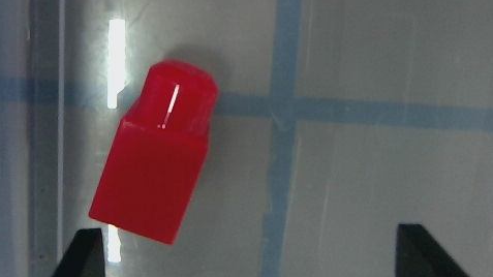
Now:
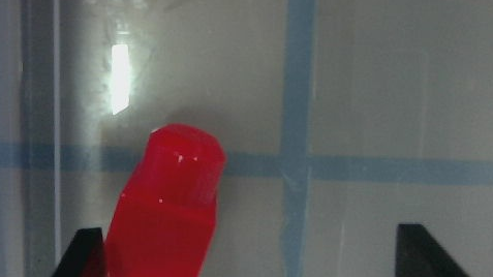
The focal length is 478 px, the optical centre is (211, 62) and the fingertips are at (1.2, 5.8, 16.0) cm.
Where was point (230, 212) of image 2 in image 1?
[220, 147]
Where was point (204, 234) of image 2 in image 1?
[196, 158]
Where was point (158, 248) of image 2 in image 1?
[155, 170]
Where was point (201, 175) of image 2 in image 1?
[195, 104]
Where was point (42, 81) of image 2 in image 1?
[48, 18]
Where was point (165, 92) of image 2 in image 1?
[163, 31]
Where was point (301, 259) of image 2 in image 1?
[286, 195]
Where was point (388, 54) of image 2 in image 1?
[377, 3]
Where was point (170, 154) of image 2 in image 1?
[167, 84]
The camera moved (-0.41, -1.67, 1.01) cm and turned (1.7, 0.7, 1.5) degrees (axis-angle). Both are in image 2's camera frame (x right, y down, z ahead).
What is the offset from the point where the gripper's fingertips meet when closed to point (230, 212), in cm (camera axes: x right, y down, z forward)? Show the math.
In image 1: (220, 147)
Lens distortion: small
With the camera's turn undone = (220, 147) rotated by (-1.7, -0.7, -1.5) degrees = (217, 162)
Parallax in y = 162 - 212 = -50 px
Pixels from centre = 162 - 62 = 100 px
Depth = (focal length * move down - pixels from centre * move ahead) / parallax = (478 * (-1.67) - 100 * 1.01) / (-50) = (-798.26 - 101) / (-50) = -899.26 / (-50) = 18.0 cm
Right of the camera = (x - centre x) * depth / focal length = (230 - 211) * 18.0 / 478 = 0.7 cm
Down from the camera = (y - centre y) * depth / focal length = (212 - 62) * 18.0 / 478 = 5.6 cm
Offset = (right, down, depth) - fingertips = (0.7, 5.6, 18.0) - (1.2, 5.8, 16.0) = (-0.5, -0.2, 2.0) cm
Would closing now pinch that exact spot? no
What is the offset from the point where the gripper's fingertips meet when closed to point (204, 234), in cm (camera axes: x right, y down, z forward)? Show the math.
In image 1: (196, 158)
Lens distortion: small
With the camera's turn undone = (196, 158) rotated by (-1.7, -0.7, -1.5) degrees = (193, 173)
Parallax in y = 173 - 234 = -61 px
Pixels from centre = 173 - 62 = 111 px
Depth = (focal length * move down - pixels from centre * move ahead) / parallax = (478 * (-1.67) - 111 * 1.01) / (-61) = (-798.26 - 112.11) / (-61) = -910.37 / (-61) = 14.9 cm
Right of the camera = (x - centre x) * depth / focal length = (204 - 211) * 14.9 / 478 = -0.2 cm
Down from the camera = (y - centre y) * depth / focal length = (234 - 62) * 14.9 / 478 = 5.4 cm
Offset = (right, down, depth) - fingertips = (-0.2, 5.4, 14.9) - (1.2, 5.8, 16.0) = (-1.4, -0.4, -1.1) cm
Would closing now pinch that exact spot? yes
